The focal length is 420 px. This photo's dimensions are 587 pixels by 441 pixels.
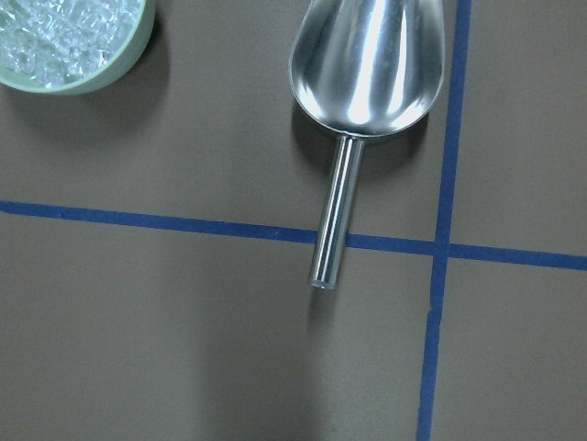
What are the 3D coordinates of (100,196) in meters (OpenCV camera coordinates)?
(-0.149, -0.018, 0.325)

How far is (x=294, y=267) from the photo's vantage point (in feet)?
1.016

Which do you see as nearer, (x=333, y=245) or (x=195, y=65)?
(x=333, y=245)

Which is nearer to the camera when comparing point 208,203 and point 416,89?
point 416,89

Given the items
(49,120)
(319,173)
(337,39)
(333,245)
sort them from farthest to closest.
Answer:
(49,120) > (319,173) > (337,39) > (333,245)

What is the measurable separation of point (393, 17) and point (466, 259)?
17.1 cm

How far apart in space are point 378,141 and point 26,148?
0.270 m

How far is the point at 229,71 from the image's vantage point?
315 mm

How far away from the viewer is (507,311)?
0.295m

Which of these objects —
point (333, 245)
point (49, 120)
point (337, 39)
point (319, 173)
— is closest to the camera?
point (333, 245)

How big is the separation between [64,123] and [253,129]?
149 mm

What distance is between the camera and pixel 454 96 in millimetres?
299

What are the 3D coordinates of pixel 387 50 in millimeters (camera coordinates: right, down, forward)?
(62, -112, 281)

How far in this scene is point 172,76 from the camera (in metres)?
0.319

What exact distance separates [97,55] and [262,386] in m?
0.261

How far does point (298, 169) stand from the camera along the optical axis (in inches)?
12.20

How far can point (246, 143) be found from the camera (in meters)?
0.314

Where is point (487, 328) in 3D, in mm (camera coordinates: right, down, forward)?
(135, 76, 296)

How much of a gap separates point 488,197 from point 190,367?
249 millimetres

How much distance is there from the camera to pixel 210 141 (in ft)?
1.037

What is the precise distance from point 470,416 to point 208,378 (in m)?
0.190

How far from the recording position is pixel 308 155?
0.309m

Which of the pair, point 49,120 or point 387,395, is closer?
point 387,395
